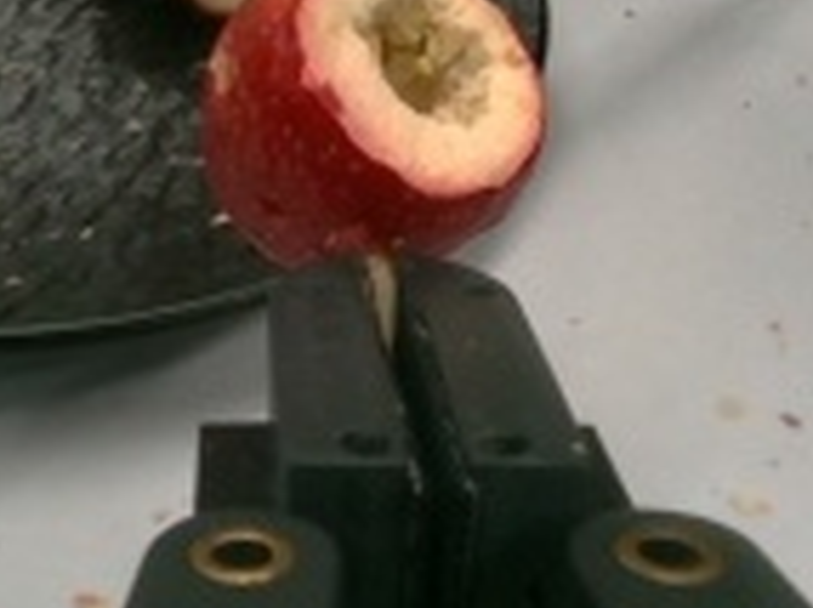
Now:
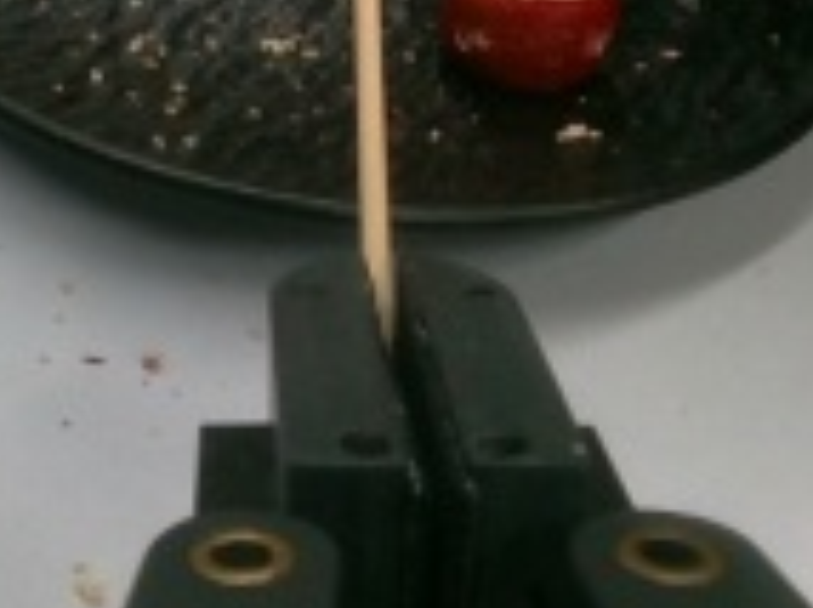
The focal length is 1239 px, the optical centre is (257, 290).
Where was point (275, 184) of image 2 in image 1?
out of view
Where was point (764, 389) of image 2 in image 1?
hidden
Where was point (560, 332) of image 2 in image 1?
hidden
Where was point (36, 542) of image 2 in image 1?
out of view
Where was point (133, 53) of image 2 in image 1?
out of view
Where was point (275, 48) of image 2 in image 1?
out of view
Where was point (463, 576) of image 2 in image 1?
on the gripper
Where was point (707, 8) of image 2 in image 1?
hidden
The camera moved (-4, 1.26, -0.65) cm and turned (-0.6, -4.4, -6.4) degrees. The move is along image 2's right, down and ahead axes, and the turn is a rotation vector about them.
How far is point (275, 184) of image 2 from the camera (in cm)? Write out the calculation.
Match in image 1: out of view, so can't triangulate
Depth by eye ≈ 18.2 cm
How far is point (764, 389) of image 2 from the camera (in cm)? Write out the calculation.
Match in image 1: hidden, so can't triangulate
Depth by eye ≈ 19.5 cm
